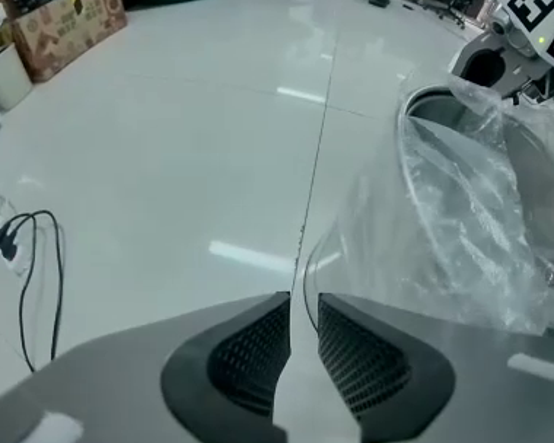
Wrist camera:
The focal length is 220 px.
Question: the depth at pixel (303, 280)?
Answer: 35.6 cm

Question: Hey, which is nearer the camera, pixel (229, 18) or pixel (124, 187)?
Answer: pixel (124, 187)

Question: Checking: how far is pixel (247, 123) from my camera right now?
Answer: 46.4 cm

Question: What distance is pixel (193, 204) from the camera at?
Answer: 38.8 cm

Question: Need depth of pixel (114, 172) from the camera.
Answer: 39.4 cm

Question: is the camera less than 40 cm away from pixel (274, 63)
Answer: nope

